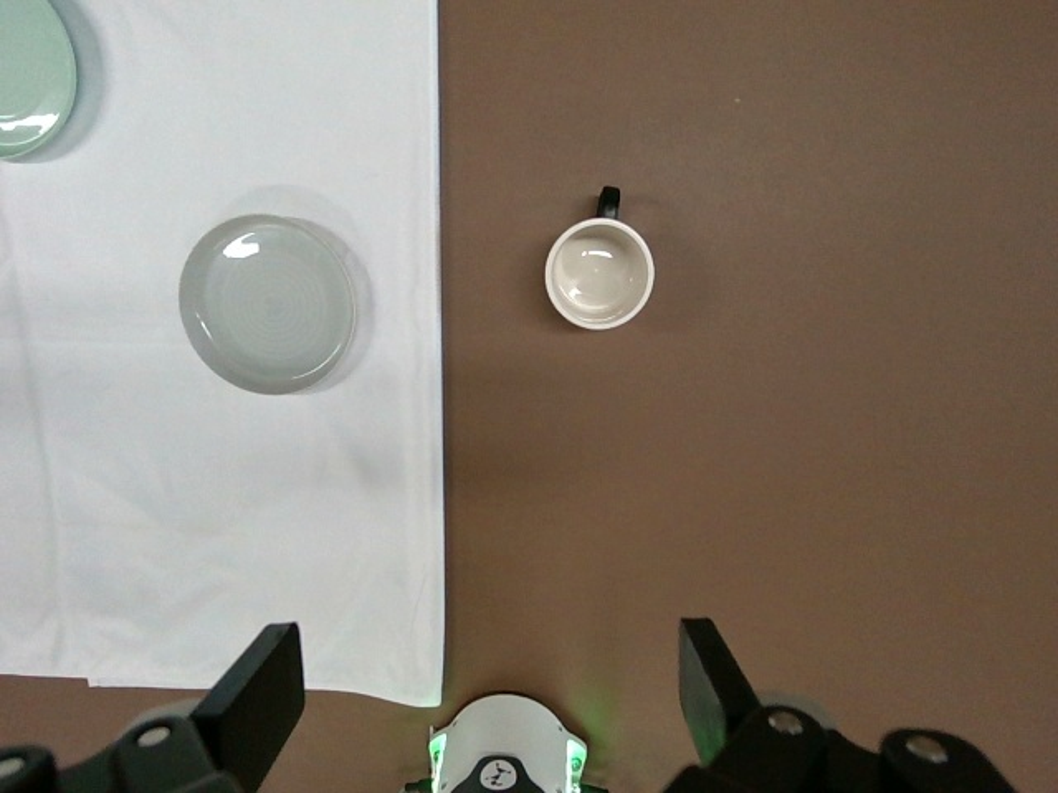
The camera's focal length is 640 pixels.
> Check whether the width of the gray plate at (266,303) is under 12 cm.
No.
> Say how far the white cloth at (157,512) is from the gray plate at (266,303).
Approx. 28.2 cm.
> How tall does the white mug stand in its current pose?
Approx. 3.6 cm.
